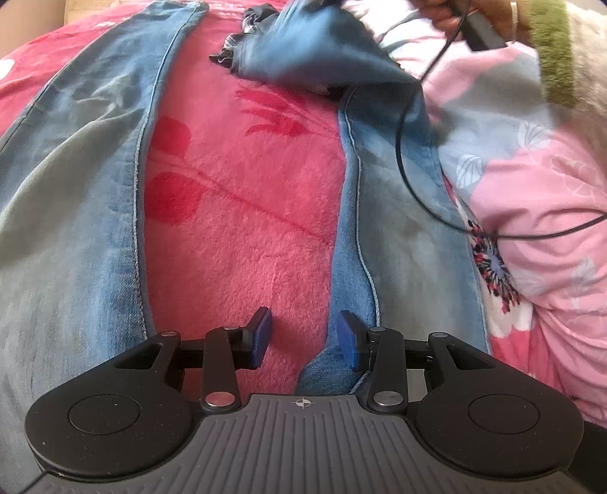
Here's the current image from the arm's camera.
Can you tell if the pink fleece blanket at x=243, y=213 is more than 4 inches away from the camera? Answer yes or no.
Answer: Yes.
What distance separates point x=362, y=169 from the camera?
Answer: ~10.5 inches.
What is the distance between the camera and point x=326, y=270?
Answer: ~7.5 inches.
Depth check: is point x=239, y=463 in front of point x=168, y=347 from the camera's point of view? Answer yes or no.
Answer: Yes.
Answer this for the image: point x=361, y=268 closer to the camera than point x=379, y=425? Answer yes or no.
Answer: No.
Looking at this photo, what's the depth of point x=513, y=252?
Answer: ~10.1 inches.
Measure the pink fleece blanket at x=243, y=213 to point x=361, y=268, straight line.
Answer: ~3.5 inches.
